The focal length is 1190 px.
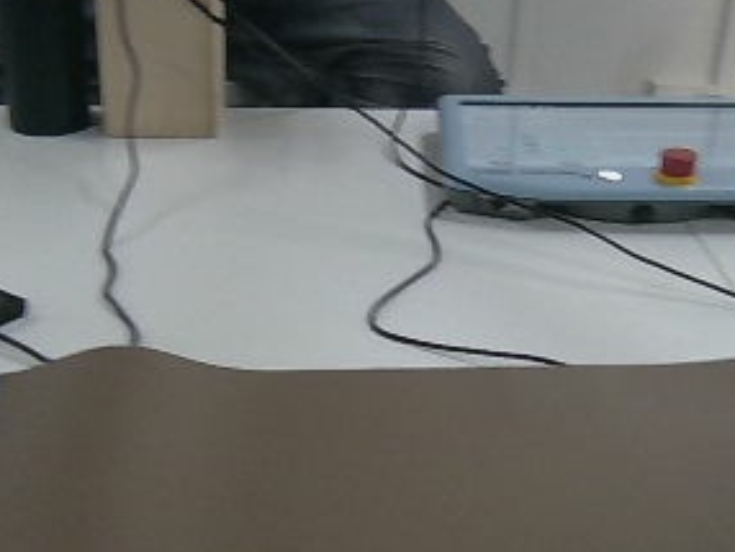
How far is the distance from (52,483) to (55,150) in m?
0.544

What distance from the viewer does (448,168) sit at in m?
0.841

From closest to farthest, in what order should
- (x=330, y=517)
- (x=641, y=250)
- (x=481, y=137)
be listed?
(x=330, y=517) < (x=641, y=250) < (x=481, y=137)

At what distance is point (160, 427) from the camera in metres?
0.417

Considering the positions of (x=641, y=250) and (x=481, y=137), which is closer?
(x=641, y=250)

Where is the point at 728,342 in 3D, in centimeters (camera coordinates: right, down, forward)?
(17.1, 3.1, 55.5)

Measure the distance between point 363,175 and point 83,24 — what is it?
23.6cm

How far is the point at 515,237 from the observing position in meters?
0.798

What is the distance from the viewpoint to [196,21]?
2.969ft

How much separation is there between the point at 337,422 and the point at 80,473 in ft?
0.293

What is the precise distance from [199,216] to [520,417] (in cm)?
42.8

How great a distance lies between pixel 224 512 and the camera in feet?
1.234

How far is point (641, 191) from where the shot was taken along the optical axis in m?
0.813

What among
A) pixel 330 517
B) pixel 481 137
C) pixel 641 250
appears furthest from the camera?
pixel 481 137

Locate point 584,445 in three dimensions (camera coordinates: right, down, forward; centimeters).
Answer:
(7.6, 6.0, 41.3)

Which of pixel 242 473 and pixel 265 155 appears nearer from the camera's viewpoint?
pixel 242 473

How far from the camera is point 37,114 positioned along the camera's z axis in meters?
0.908

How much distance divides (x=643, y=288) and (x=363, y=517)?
37.3 centimetres

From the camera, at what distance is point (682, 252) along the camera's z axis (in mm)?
768

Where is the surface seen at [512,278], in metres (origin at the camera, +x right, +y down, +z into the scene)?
(0.089, 0.002, 0.726)

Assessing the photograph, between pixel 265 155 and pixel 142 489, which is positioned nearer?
pixel 142 489

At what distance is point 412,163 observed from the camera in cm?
88.7

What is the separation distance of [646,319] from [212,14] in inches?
17.25
